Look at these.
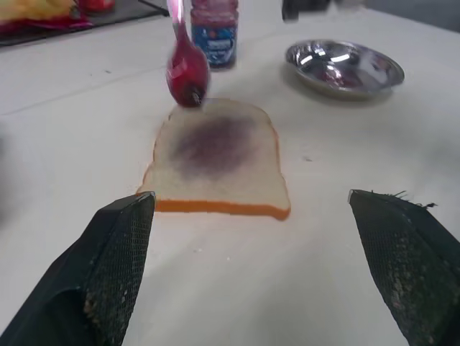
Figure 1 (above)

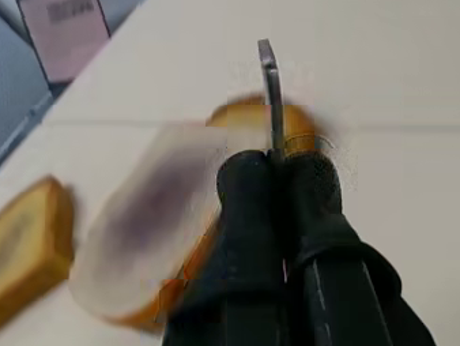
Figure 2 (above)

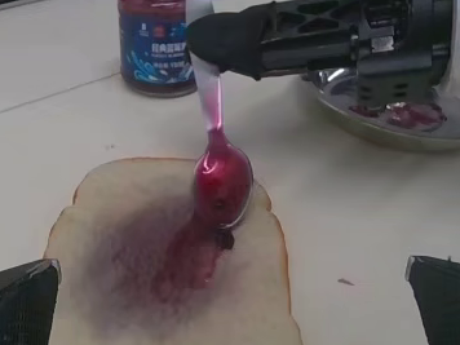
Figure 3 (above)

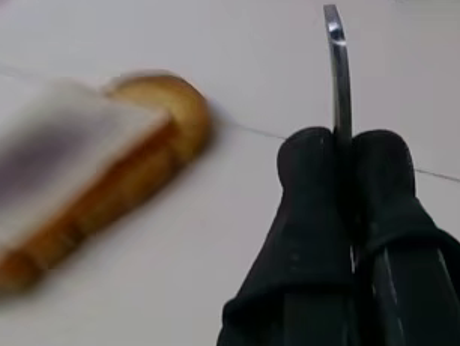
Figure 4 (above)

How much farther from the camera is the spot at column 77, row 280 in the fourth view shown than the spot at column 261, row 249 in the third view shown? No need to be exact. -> 7 centimeters.
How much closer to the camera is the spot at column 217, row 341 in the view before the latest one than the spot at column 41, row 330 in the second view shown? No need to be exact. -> 17 centimeters.
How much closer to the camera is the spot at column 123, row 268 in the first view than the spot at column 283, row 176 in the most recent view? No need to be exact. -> 2 centimeters.
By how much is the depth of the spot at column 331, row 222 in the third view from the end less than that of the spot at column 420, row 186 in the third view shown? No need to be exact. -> 21 centimeters.
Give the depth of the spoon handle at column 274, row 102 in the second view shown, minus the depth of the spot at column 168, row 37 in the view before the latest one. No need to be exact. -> -22 centimeters.
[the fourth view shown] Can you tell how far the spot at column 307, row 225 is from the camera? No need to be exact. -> 8 centimeters.
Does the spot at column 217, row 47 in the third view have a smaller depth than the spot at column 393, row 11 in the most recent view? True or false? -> True.
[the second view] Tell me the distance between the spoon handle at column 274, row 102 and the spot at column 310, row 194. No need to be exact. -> 2 centimeters.
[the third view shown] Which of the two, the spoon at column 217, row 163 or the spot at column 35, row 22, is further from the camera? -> The spot at column 35, row 22.
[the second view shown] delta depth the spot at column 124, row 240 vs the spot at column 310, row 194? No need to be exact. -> 22 centimeters.
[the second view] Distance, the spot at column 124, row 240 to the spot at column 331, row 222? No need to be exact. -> 24 centimeters.
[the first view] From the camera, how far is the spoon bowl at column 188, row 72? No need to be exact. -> 16 centimeters.
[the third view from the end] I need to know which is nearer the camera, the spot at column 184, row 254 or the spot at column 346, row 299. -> The spot at column 346, row 299.
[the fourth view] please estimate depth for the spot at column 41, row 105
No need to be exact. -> 36 centimeters.
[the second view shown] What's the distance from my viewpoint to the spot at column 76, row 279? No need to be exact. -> 31 centimeters.
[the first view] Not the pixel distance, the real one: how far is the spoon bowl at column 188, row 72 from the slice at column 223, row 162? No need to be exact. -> 8 centimeters.
